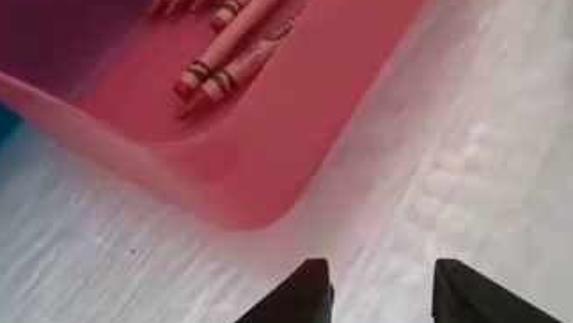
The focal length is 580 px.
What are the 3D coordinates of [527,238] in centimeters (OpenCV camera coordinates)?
(7.5, 2.4, 17.2)

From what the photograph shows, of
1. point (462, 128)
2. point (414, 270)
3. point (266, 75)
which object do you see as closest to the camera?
point (266, 75)

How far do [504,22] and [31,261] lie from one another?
0.196 meters

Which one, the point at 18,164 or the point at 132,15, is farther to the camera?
the point at 132,15

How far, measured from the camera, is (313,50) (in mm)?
156

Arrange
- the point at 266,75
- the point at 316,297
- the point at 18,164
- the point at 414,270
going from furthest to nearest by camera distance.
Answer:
the point at 18,164
the point at 414,270
the point at 266,75
the point at 316,297

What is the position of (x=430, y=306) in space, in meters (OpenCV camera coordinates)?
(0.043, 0.043, 0.168)

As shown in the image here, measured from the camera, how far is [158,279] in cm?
19.3

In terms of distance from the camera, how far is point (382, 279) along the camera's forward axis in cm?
17.6

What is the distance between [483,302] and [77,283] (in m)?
0.155

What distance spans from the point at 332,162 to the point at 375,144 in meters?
0.016

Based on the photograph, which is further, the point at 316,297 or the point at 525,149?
the point at 525,149

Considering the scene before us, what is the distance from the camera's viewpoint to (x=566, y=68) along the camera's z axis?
202mm

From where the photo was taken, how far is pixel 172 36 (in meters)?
0.250

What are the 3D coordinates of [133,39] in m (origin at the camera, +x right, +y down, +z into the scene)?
(-0.065, -0.052, 0.254)

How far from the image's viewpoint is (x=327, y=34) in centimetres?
15.9

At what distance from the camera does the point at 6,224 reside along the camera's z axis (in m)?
0.219

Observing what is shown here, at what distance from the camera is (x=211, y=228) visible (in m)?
0.199

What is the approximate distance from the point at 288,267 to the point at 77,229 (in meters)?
0.080

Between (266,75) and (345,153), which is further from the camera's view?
(345,153)

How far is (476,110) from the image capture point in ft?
0.659

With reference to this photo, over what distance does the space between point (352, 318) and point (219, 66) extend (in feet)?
0.358

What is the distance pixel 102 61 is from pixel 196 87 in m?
0.056
